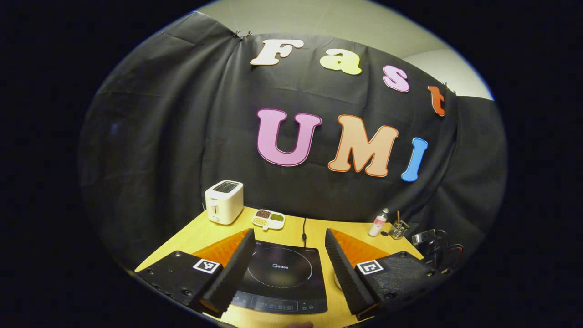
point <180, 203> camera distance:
60.8cm
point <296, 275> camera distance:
30.5cm
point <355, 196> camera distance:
72.0cm
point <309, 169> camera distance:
69.7cm
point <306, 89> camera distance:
61.7cm
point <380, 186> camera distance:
69.3cm
